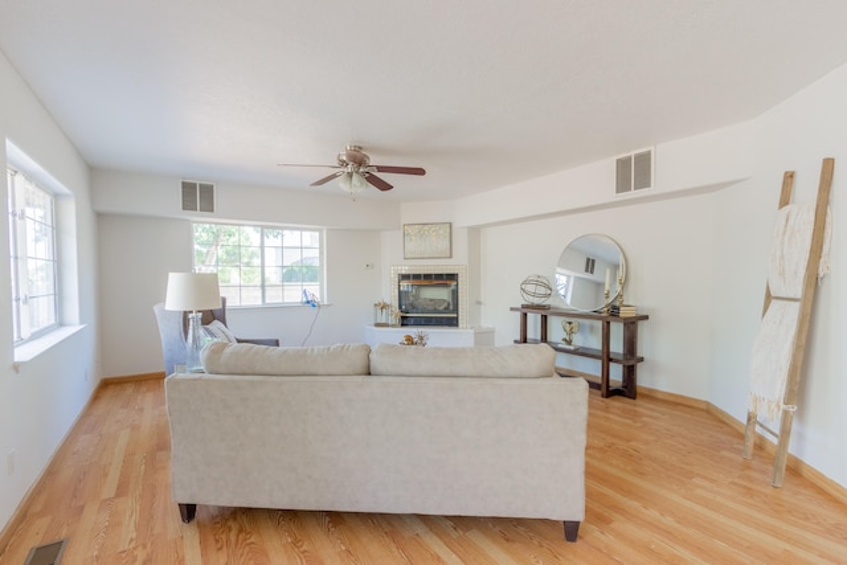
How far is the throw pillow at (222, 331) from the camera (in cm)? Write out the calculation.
Edges: (213, 320), (232, 343)
Actual span: about 26.4 cm
Span in the image = sqrt((232 - 213)^2 + (343 - 320)^2) = 30 px
Focal length: about 400 px
Depth = focal length * actual span / span in the image = 400 * 26.4 / 30 = 352.0 cm
